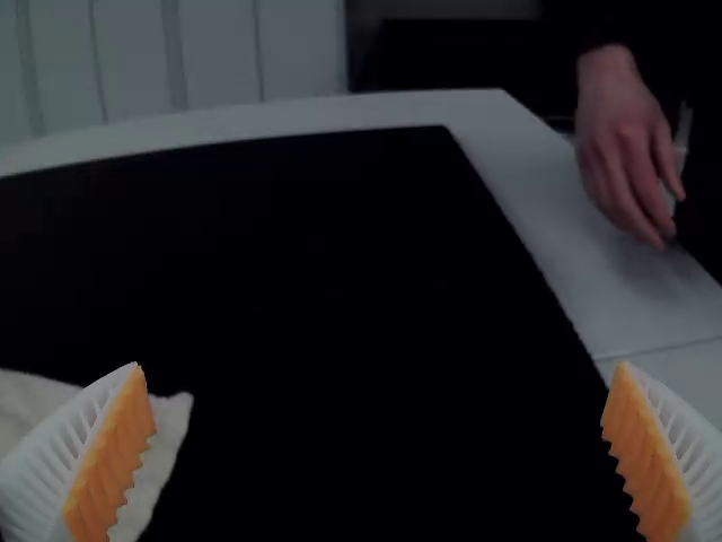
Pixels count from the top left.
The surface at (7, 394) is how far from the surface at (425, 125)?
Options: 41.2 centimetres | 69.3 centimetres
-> 69.3 centimetres
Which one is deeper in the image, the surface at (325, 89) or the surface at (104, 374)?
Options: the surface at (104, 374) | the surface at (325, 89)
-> the surface at (325, 89)
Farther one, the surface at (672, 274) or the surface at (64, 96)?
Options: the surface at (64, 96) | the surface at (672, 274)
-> the surface at (64, 96)
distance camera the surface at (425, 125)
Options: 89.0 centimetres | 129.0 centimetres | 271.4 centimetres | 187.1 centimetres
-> 89.0 centimetres
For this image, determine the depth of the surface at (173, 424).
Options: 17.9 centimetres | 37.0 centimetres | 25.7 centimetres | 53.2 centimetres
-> 37.0 centimetres
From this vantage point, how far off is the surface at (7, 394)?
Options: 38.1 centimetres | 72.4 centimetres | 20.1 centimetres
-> 38.1 centimetres
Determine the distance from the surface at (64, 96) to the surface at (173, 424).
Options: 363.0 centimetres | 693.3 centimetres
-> 363.0 centimetres
